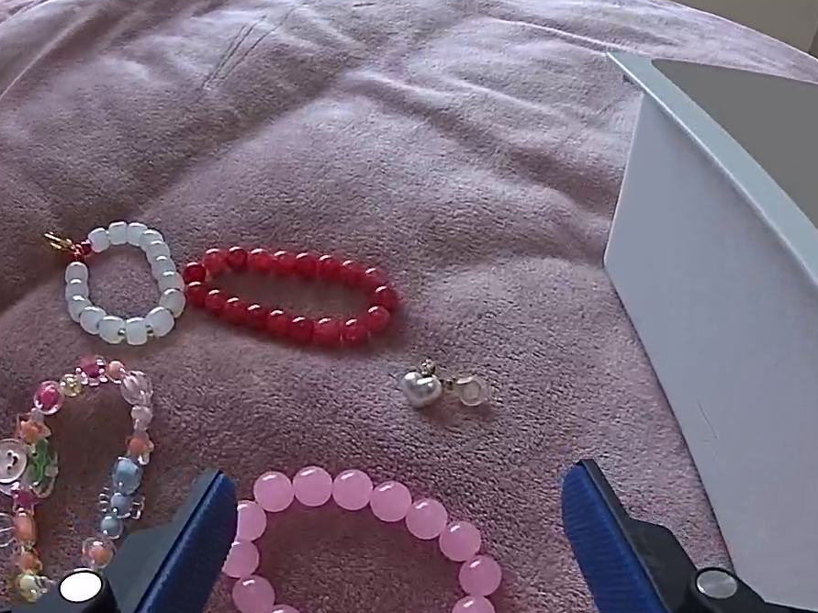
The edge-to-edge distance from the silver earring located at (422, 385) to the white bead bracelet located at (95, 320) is 8.7cm.
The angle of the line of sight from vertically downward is 41 degrees.
